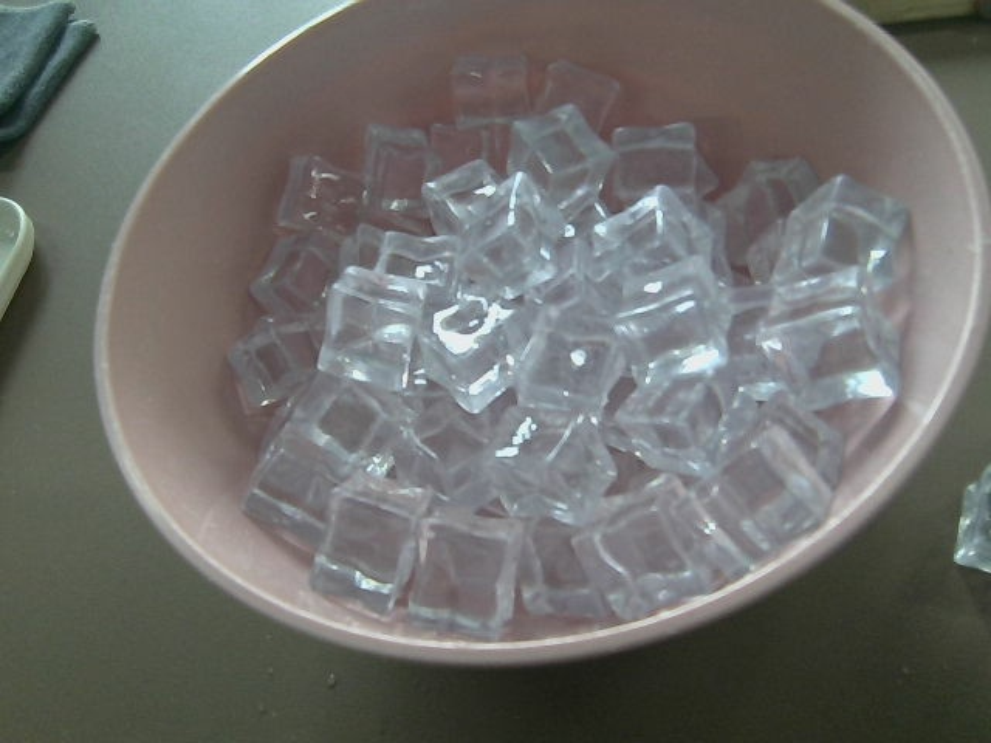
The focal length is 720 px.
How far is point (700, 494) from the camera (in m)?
0.155
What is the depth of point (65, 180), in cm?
35.9
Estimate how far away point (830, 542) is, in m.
0.126
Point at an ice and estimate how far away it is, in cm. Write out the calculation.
Location: (462, 592)
Edge pixels: (457, 632), (472, 515)
Size in pixels = √((472 − 457)² + (632 − 515)²) = 118 px
True size ≈ 2.7 cm
Distance from the camera = focal length × true size ÷ size in pixels = 720 × 2.7 ÷ 118 = 16.5 cm
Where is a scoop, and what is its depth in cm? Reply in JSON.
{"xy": [16, 225], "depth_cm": 33.5}
